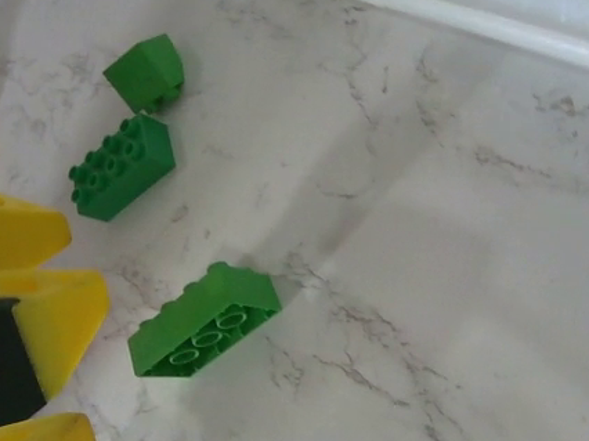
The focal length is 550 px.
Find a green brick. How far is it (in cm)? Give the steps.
Position in the image: (134, 158)
Edge pixels: (76, 203), (166, 130)
Size in pixels = sqrt((166 - 76)**2 + (203 - 130)**2) = 116 px
Real size ~ 6.5 cm
Depth = focal length * real size / size in pixels = 550 * 6.5 / 116 = 30.8 cm
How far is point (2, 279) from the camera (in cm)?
16.1
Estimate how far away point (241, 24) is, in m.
0.302
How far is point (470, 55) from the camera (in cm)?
21.9
